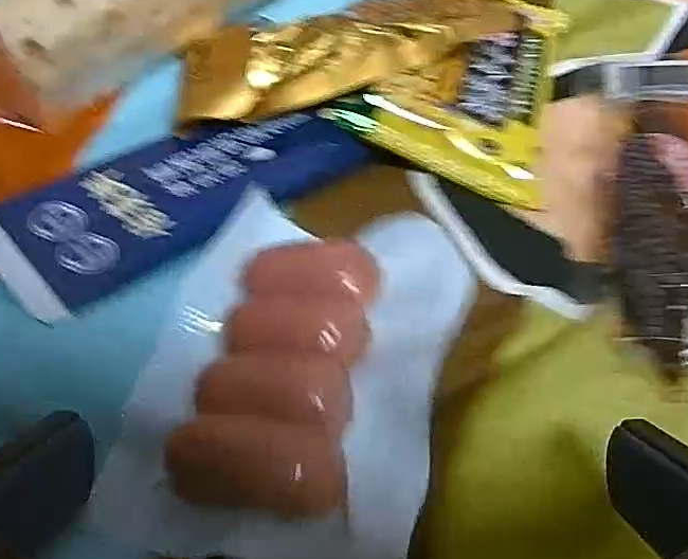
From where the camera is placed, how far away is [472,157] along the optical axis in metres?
0.204

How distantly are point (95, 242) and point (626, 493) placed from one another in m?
0.122

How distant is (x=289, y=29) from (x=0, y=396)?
129 mm

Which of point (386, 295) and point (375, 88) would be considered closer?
point (386, 295)

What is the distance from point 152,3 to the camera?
0.681ft

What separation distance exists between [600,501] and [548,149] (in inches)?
4.49

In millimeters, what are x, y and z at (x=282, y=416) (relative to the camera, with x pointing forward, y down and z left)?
(148, 26, 12)

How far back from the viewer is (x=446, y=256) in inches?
7.46

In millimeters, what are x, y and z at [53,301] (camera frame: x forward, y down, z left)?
(159, 5, 61)

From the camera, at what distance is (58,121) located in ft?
0.678

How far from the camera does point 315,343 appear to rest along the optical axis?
0.156 m

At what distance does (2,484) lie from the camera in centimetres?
9.5

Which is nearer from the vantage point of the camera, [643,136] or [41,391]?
[41,391]

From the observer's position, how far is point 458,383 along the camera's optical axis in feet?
0.576

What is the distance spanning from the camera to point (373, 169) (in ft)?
0.694

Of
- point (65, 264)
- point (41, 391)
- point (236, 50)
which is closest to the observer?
point (41, 391)

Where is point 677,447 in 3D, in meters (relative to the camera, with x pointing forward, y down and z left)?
(0.110, 0.026, -0.050)

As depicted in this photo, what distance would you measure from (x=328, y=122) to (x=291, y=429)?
9.6 cm

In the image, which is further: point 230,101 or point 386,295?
point 230,101

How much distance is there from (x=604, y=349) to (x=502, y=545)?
0.060 meters

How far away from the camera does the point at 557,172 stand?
0.222m

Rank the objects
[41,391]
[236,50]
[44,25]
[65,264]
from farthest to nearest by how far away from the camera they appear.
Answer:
[236,50], [44,25], [65,264], [41,391]
